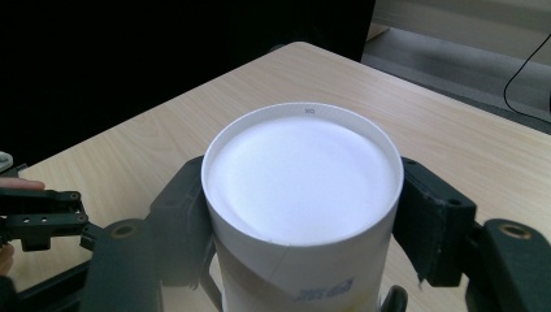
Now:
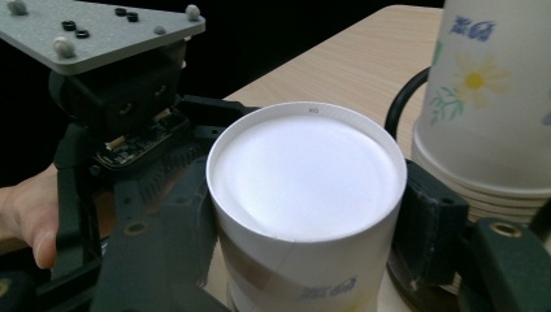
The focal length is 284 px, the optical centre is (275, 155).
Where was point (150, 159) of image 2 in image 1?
out of view
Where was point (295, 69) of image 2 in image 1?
[193, 101]
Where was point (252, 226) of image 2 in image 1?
moved
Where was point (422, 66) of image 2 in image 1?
hidden
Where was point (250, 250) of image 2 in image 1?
moved
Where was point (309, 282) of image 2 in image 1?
moved
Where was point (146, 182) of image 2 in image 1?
out of view
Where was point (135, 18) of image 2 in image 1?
out of view
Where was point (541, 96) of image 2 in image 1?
out of view
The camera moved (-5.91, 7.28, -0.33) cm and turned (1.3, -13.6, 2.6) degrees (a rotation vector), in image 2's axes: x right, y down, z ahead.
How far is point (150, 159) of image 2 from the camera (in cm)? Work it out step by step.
Same point in image 1: out of view, so can't triangulate
Depth by eye ≈ 13.9 cm
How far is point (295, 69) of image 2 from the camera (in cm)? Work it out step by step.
Same point in image 1: (193, 101)
Lens distortion: small
With the camera's turn undone = (193, 101) rotated by (-1.3, 13.6, -2.6) degrees = (261, 112)
Shift in y = 112 − 69 = 43 px
Pixels from centre = 112 − 155 = -43 px
Depth = (focal length × move down − pixels from centre × move ahead) / shift = (284 × 7.28 − (-43) × (-0.33)) / 43 = (2067.52 − 14.19) / 43 = 2053.33 / 43 = 47.8 cm
